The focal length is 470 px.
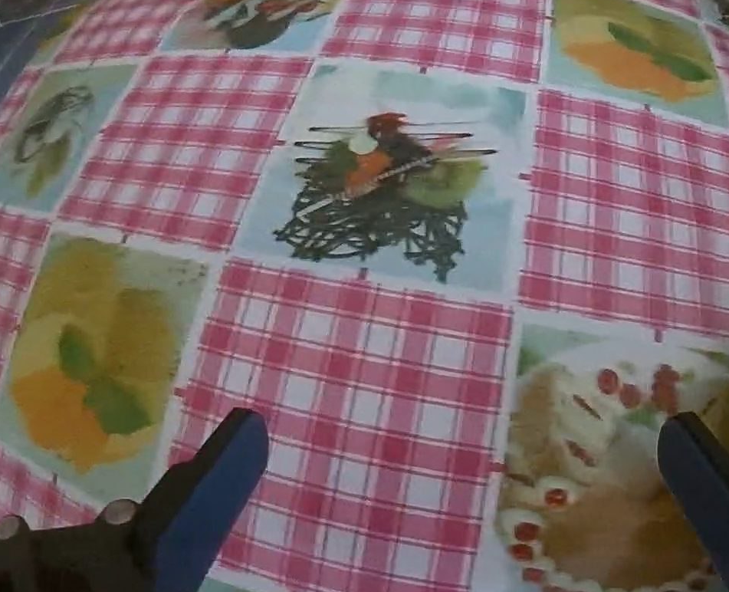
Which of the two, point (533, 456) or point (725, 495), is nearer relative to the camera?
point (725, 495)

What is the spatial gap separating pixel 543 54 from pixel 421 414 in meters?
0.20

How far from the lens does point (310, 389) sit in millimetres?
177

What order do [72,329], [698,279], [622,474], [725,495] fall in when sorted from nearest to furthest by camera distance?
[725,495], [622,474], [698,279], [72,329]

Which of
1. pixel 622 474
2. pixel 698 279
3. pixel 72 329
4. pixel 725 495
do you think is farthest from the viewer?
pixel 72 329

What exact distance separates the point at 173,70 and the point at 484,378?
0.26 meters

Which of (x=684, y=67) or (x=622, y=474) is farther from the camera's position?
(x=684, y=67)

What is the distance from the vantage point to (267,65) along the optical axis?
245 millimetres

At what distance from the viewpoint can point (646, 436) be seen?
0.15m

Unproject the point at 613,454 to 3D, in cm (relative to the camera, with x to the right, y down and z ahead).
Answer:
(9.1, 6.1, 15.2)

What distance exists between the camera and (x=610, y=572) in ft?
0.44

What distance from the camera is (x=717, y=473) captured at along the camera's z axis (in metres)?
0.07

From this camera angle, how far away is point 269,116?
9.06 inches

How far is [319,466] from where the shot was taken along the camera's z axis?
16.6cm

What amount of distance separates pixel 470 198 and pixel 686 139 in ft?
0.42

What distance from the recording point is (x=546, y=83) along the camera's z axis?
8.59 inches

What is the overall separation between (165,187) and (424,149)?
5.17 inches

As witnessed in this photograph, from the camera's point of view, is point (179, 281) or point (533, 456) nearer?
point (533, 456)

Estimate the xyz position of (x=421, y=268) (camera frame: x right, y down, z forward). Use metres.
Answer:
(0.023, -0.011, 0.189)

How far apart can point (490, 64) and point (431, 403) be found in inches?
7.03

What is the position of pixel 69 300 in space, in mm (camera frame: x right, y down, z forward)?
(-152, 4, 206)

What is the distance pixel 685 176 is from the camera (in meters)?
0.19

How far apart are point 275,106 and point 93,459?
0.635 feet
